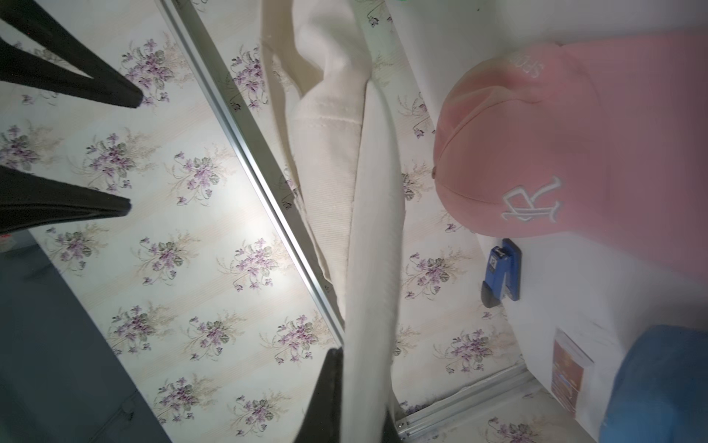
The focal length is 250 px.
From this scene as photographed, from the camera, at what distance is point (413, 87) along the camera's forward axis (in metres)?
0.53

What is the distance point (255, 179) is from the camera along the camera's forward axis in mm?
530

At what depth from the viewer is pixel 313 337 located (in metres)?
0.64

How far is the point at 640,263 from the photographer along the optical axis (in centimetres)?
22.1

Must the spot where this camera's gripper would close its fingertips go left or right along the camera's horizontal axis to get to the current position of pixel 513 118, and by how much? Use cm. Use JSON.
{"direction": "right", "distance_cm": 12.9}

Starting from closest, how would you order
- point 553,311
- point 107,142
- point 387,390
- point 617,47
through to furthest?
point 387,390
point 617,47
point 553,311
point 107,142

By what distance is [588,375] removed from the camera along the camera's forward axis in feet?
1.19

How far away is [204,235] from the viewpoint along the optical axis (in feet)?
1.97

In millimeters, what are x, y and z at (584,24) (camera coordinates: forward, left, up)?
(182, -172, 133)

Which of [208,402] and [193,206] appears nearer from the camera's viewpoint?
[193,206]

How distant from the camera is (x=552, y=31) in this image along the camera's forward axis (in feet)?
0.67

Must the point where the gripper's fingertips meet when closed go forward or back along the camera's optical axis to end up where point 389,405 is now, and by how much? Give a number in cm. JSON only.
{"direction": "back", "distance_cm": 2.6}

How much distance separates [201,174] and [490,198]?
1.948 feet

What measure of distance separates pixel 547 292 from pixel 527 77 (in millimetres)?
322

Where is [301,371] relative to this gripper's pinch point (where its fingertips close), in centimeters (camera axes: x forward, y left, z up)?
(56.1, 12.7, -32.6)

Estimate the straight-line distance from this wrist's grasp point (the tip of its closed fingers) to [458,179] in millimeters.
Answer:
200

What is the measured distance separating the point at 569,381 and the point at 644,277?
0.28 metres

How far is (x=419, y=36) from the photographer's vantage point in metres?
0.41

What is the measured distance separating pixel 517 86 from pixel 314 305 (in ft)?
1.88

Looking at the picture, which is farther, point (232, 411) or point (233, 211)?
point (232, 411)

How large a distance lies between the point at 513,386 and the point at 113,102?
86.4 centimetres

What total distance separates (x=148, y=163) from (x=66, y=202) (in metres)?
0.58

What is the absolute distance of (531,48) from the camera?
21.4 centimetres

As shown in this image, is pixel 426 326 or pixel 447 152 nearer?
pixel 447 152

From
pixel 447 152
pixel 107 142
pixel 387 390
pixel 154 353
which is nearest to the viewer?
pixel 387 390

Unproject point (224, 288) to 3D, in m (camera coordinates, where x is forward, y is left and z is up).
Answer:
(0.622, 0.314, -0.163)

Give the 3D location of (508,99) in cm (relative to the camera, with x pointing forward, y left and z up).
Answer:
(20.1, -12.8, 9.0)
